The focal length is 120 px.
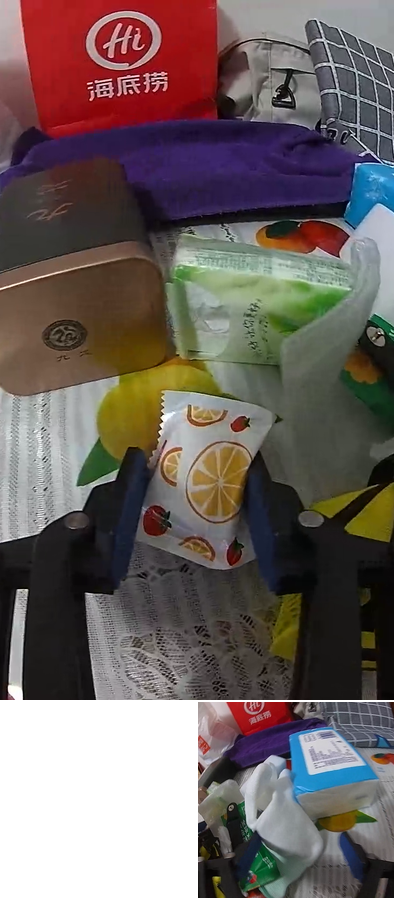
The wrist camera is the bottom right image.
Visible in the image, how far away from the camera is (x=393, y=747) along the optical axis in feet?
0.617

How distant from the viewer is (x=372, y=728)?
9.82 inches

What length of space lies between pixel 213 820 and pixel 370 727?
18.01 inches

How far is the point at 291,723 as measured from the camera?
0.352 m

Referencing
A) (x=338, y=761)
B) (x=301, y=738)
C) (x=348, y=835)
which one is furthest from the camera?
(x=301, y=738)

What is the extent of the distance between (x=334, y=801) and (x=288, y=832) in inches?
2.18

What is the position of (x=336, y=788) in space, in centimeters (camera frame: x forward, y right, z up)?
(10.1, 3.7, 1.0)

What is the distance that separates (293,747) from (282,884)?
0.178 m

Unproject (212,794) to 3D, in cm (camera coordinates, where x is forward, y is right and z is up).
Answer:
(14.9, -13.3, 0.9)

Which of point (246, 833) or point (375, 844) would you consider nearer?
point (375, 844)

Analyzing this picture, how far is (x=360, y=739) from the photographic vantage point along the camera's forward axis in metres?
0.198

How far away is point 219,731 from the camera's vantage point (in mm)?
346

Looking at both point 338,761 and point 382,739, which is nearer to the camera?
point 338,761

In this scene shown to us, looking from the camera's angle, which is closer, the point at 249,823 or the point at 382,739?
the point at 249,823

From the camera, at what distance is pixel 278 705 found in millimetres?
315

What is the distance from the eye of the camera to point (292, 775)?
0.123m

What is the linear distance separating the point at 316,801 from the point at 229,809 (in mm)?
124

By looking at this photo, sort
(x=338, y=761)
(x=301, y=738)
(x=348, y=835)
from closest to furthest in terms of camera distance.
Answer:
(x=348, y=835) < (x=338, y=761) < (x=301, y=738)

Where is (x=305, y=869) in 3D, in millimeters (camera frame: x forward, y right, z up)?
(110, 10, -76)

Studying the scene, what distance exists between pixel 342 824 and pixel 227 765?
11.20 inches

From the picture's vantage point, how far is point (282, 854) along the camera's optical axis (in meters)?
0.106

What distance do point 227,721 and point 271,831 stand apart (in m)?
0.660

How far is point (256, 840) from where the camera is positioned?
0.093m
